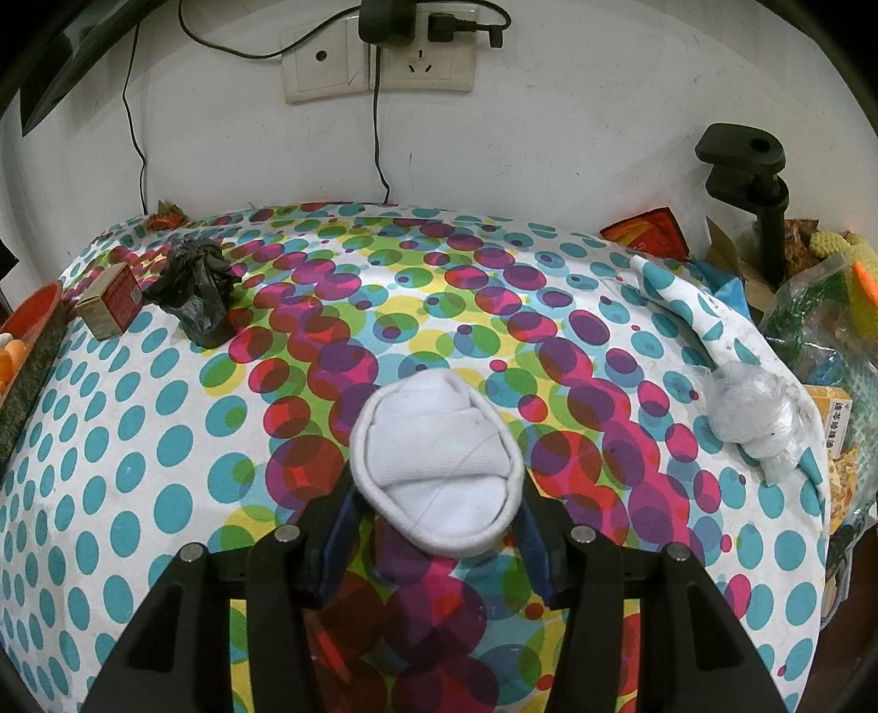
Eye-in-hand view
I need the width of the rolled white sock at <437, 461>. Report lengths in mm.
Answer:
About 55 millimeters
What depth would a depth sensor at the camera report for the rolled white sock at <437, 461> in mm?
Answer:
About 90 millimeters
